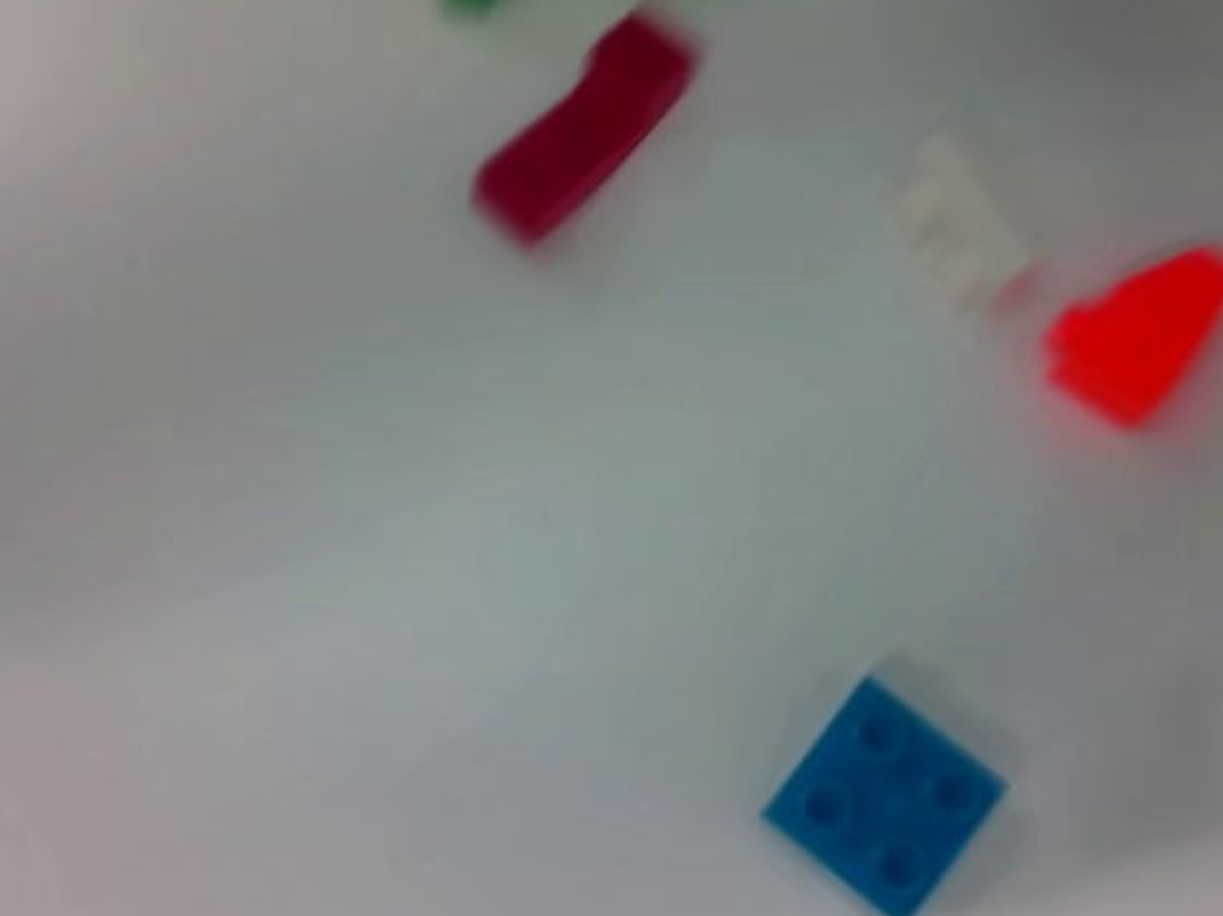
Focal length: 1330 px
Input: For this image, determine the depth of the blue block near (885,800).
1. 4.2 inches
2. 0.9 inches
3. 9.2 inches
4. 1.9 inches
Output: 3
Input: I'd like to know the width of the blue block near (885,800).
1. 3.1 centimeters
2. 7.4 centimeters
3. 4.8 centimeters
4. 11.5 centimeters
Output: 1
